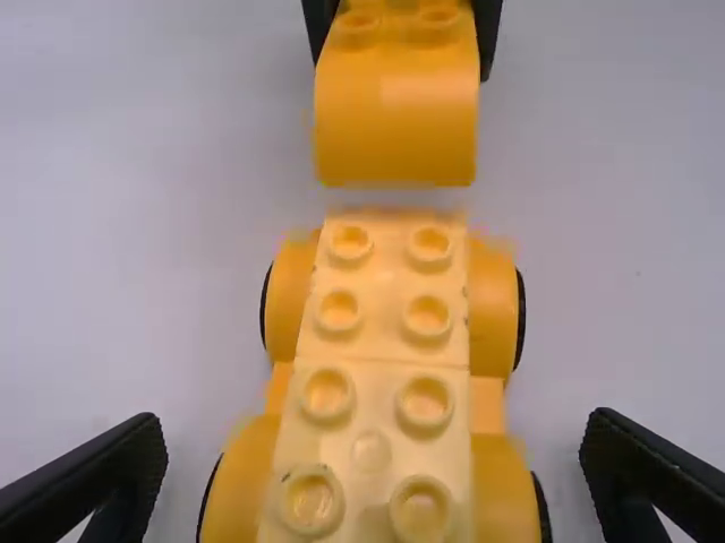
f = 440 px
Prompt: Tell me how far the end effector's fingertips are from the studded yellow plastic block located at (389, 299). In inches, please. Answer in a sentence.
Response: The studded yellow plastic block located at (389, 299) is 1.2 in away.

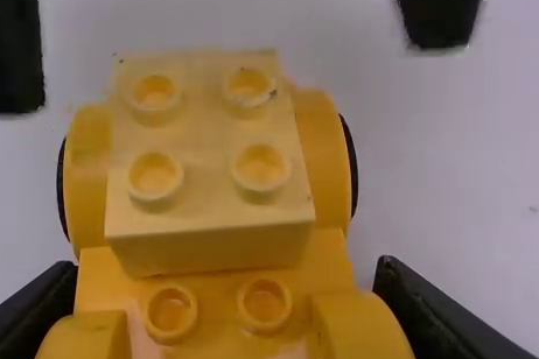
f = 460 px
Prompt: Tell me how far the end effector's fingertips are from the black wheel located at (347, 133). In inches, please. Answer in a sentence.
Response: The black wheel located at (347, 133) is 1.6 in away.

